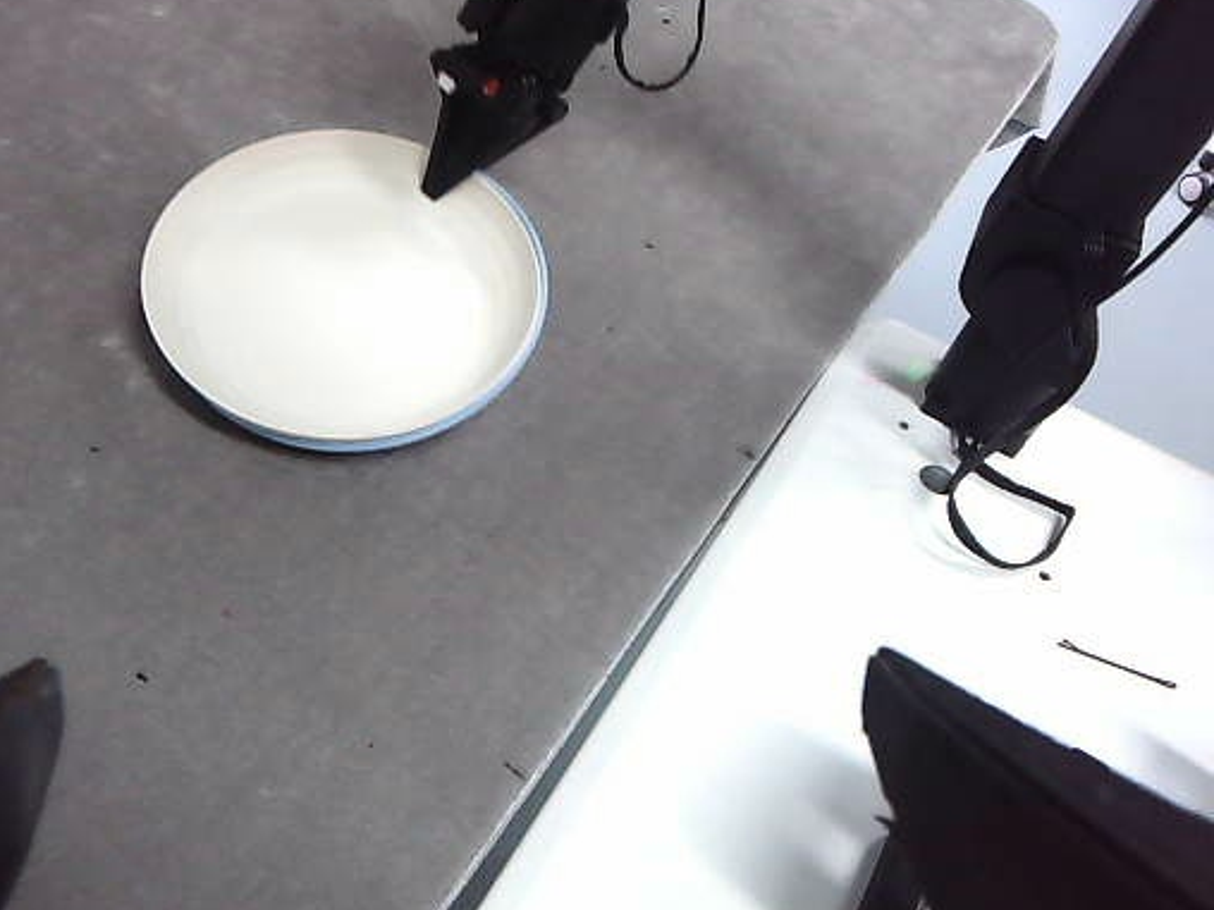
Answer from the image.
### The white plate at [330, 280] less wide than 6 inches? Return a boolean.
false

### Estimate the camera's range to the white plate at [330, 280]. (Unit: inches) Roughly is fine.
approx. 24 inches

